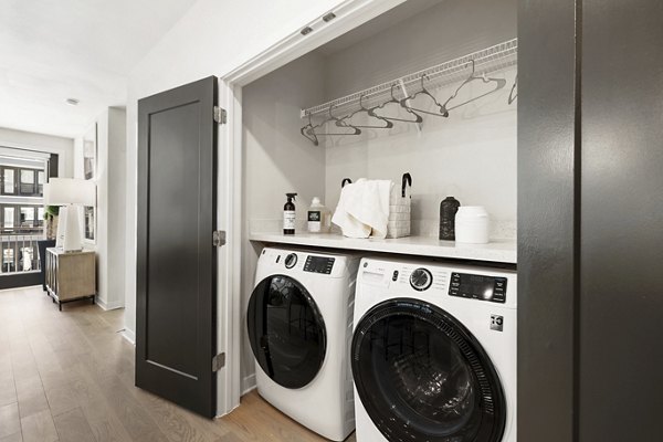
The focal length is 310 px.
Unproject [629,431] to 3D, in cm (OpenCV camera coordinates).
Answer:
(52, 37, 53)

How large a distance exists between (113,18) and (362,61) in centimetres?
176

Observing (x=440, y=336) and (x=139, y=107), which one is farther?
(x=139, y=107)

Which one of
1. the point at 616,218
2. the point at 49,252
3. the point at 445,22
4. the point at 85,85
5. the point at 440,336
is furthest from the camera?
the point at 49,252

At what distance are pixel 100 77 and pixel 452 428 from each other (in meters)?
3.91

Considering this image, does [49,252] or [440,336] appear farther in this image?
[49,252]

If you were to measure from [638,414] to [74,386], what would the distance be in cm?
284

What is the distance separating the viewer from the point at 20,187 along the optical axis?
4.86 meters

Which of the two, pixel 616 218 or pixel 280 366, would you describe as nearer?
pixel 616 218

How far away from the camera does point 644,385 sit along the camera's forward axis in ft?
1.69

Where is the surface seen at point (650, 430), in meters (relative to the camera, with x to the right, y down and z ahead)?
(0.53, 0.35, 0.51)

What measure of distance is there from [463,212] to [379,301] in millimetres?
545

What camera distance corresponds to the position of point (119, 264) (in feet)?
12.6

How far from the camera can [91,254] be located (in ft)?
13.0

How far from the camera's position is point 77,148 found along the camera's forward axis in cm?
500

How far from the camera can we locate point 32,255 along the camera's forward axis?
4973mm

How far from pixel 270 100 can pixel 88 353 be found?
2577 millimetres

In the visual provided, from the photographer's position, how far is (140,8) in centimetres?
200

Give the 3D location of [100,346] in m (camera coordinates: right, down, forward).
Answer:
(-2.06, 1.11, 2.72)

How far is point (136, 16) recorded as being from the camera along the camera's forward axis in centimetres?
207

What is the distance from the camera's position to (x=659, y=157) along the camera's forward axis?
502 millimetres

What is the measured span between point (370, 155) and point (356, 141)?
0.18 m

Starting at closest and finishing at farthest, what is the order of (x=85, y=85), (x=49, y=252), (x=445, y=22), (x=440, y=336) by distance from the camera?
(x=440, y=336) → (x=445, y=22) → (x=85, y=85) → (x=49, y=252)
